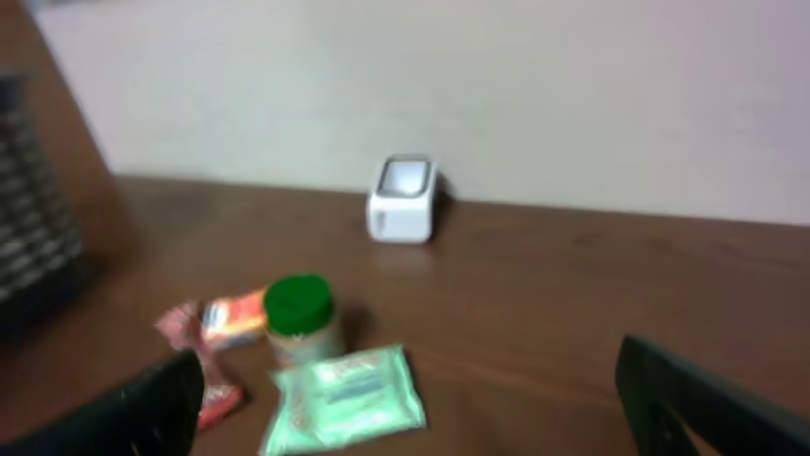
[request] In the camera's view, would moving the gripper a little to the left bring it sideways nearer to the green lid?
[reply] Yes
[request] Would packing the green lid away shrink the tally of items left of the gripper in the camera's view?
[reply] Yes
